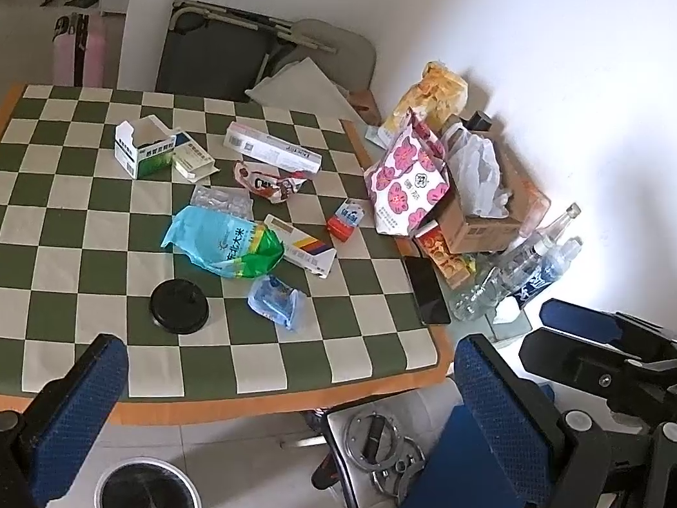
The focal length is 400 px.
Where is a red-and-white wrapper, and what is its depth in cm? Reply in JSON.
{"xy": [406, 183], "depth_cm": 65.9}
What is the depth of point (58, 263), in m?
0.464
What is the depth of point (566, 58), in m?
0.629
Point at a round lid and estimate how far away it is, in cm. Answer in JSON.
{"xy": [176, 302], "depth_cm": 48.4}
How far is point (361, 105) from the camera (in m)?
1.306
